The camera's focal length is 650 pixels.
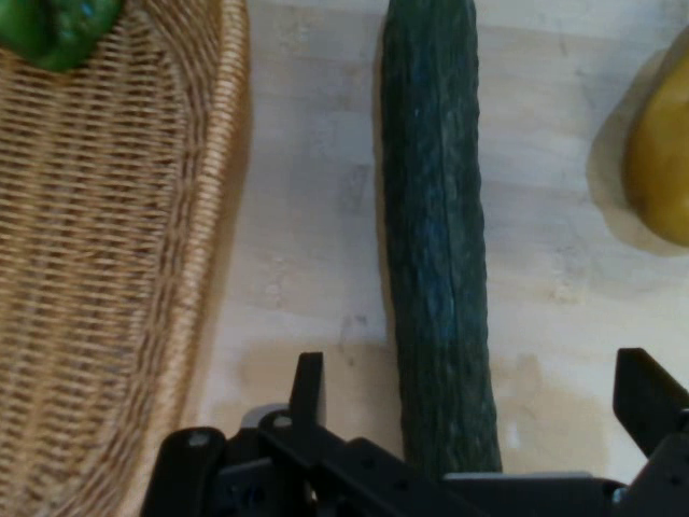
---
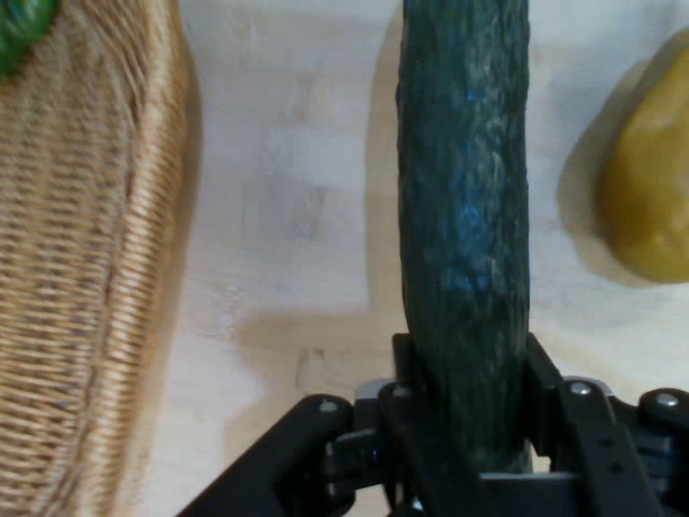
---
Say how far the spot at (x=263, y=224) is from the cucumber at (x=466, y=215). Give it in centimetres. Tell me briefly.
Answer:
Looks like 14.7 cm.
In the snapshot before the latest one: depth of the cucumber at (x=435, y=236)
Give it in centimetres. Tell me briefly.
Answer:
Roughly 24.9 cm from the viewpoint.
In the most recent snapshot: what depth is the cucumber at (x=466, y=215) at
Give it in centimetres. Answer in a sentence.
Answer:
The camera is 14.6 cm from the cucumber at (x=466, y=215).
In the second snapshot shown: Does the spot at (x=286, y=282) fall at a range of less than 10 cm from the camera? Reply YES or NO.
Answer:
NO
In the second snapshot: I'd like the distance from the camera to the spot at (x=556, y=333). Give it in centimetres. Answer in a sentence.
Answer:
It's roughly 26.1 cm from the lens.
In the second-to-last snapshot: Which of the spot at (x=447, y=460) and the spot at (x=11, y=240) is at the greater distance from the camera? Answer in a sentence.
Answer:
The spot at (x=11, y=240) is the more distant one.
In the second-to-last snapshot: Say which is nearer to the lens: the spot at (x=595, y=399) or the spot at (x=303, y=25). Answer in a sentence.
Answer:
The spot at (x=595, y=399) is closer.
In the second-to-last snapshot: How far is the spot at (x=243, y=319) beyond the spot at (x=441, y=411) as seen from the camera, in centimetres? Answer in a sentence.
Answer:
The spot at (x=243, y=319) is farther by 4.6 cm.
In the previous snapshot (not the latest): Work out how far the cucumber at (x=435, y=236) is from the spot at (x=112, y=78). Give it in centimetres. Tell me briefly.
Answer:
~17.4 cm
